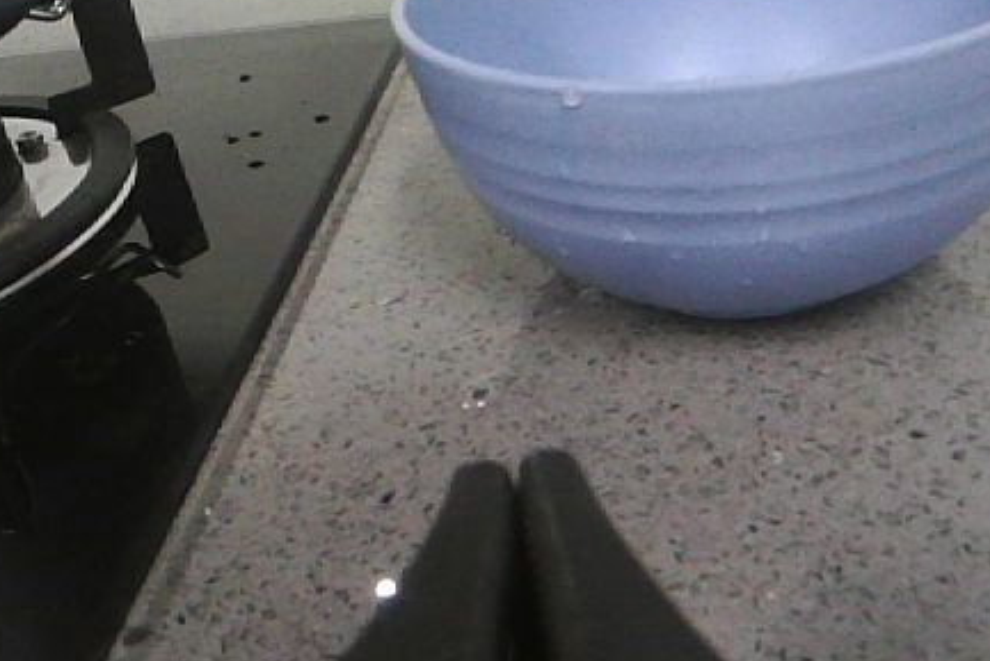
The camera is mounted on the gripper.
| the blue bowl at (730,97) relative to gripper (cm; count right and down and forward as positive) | [3.5, -2.7, 8.2] |
